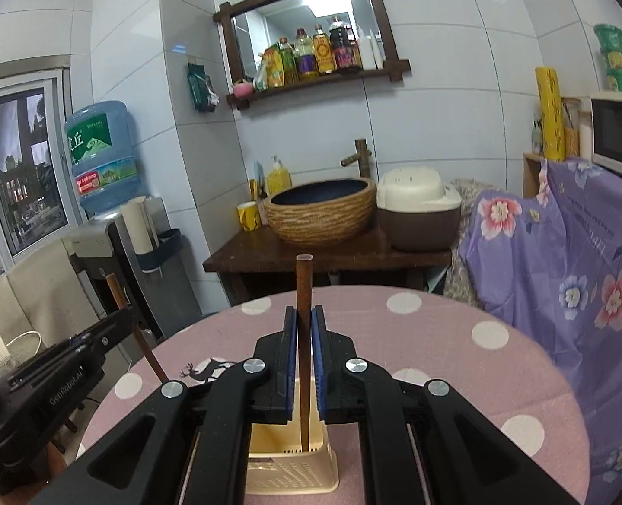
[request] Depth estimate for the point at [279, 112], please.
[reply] 101.8 centimeters
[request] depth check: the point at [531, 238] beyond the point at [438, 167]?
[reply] no
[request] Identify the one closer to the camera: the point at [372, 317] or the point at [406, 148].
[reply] the point at [372, 317]
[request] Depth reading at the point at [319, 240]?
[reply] 77.9 centimeters
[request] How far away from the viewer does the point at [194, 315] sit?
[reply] 104.1 centimeters
